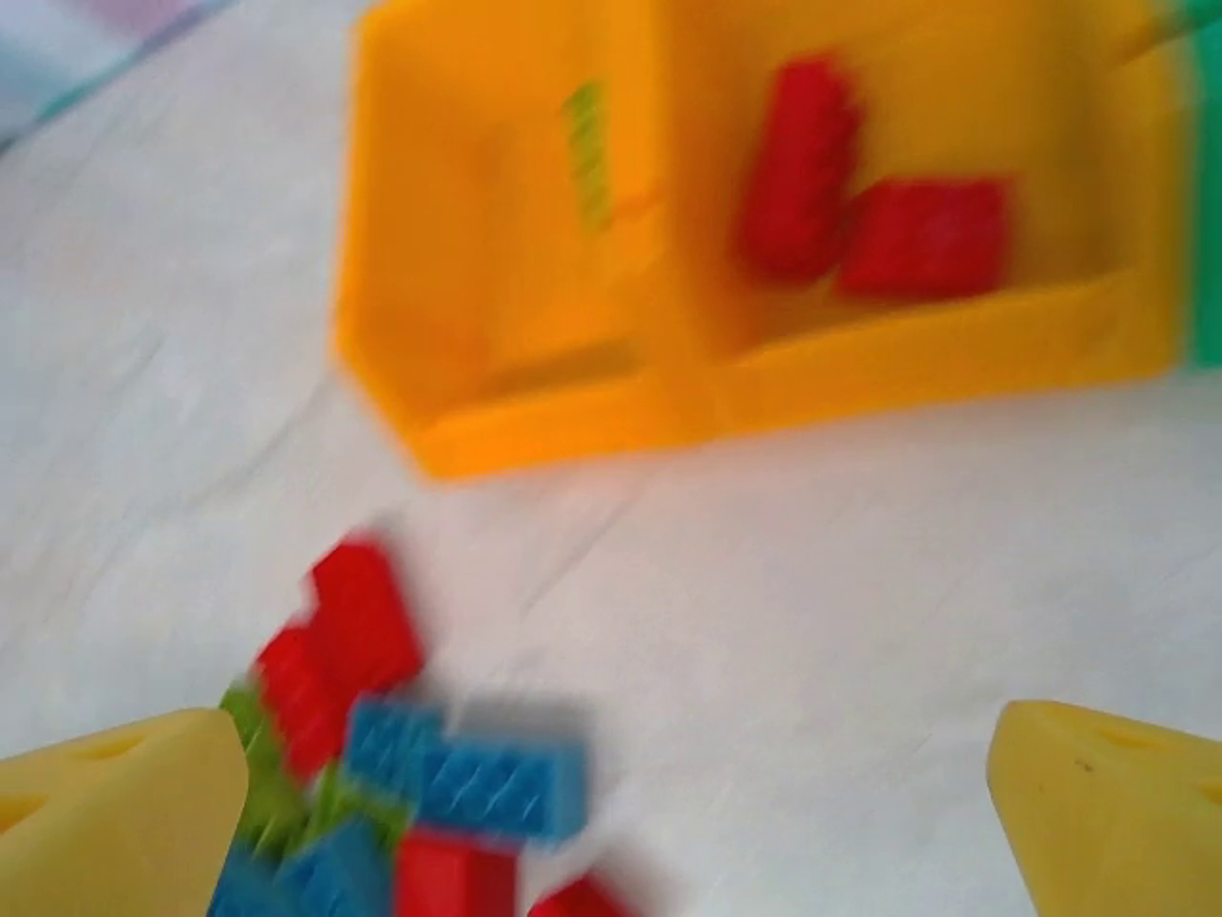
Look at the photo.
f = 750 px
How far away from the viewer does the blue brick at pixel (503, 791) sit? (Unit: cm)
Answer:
26.0 cm
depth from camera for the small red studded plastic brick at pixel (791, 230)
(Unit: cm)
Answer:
23.2 cm
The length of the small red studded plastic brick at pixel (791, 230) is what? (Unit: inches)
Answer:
2.8 in
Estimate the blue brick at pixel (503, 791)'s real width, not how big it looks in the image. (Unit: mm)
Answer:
33 mm
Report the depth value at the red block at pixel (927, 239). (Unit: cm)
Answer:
21.7 cm
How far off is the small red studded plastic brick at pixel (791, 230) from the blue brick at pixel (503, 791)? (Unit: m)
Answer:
0.210 m
